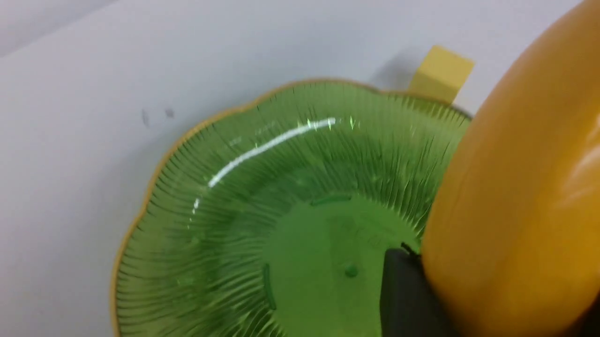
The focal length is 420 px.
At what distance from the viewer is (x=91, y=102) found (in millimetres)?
328

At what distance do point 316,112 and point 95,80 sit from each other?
18.3cm

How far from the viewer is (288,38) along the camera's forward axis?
15.24 inches

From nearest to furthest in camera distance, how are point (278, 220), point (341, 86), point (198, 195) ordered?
point (198, 195) → point (278, 220) → point (341, 86)

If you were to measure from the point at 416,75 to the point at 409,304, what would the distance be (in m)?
0.263

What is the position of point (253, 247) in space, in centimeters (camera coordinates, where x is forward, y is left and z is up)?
(26.7, 3.1, -4.7)

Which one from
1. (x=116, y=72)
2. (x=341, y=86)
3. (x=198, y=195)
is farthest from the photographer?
(x=116, y=72)

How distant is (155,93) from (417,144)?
0.207 metres

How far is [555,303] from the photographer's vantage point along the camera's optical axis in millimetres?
76

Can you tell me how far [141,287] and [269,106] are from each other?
143mm

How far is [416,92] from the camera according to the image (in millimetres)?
323

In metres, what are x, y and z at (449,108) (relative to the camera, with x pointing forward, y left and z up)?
(0.301, -0.104, 0.047)

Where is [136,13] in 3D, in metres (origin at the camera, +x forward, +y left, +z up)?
(0.389, 0.152, 0.147)

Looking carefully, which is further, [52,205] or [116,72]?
[116,72]

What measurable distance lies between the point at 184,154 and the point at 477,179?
0.713 feet

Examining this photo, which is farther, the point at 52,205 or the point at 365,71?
the point at 365,71

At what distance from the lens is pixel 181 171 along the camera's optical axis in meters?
0.262

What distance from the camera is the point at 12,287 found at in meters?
0.250

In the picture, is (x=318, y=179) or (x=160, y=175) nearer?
(x=160, y=175)

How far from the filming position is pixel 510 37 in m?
0.412

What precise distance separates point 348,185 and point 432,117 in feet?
0.247

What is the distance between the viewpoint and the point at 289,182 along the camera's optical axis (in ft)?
0.952

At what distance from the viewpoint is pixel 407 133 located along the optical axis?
0.301 meters
